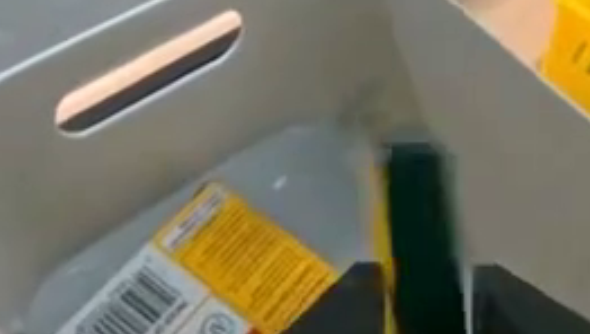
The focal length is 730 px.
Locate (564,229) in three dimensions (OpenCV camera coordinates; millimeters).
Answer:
(76, 17, 200)

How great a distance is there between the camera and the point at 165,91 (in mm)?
203

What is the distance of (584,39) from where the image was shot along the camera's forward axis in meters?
0.244

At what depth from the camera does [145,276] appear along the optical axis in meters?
0.221

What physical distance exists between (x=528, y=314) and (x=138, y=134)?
14.4 cm

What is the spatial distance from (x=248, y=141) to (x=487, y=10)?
5.08 inches

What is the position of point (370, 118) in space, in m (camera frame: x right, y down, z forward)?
(0.026, -0.016, 0.244)

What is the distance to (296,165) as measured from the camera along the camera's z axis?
9.94 inches

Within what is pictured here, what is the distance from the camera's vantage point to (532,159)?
0.196 meters

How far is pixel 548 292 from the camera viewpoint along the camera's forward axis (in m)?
0.218

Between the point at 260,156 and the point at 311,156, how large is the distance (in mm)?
18

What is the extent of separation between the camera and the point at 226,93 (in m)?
0.223

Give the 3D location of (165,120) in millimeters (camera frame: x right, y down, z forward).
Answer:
(-36, -13, 212)

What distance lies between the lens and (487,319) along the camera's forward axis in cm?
9.2

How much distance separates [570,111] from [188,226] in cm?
11.7

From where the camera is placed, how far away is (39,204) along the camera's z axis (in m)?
0.193

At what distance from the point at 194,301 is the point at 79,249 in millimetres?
36

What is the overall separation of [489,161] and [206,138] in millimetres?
88
